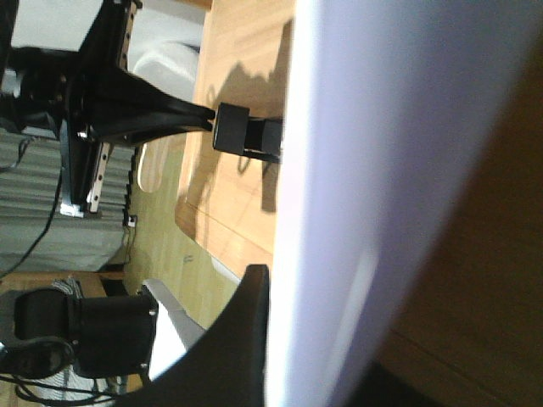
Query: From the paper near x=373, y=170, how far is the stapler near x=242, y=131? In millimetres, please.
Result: 209 millimetres
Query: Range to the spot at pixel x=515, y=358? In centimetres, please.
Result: 17.1 centimetres
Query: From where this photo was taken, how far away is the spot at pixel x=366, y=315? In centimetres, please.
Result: 15.6 centimetres
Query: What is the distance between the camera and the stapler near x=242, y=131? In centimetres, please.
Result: 27.3 centimetres
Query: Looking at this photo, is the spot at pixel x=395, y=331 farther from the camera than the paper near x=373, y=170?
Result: yes
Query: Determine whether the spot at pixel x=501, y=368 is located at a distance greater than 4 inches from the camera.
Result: yes
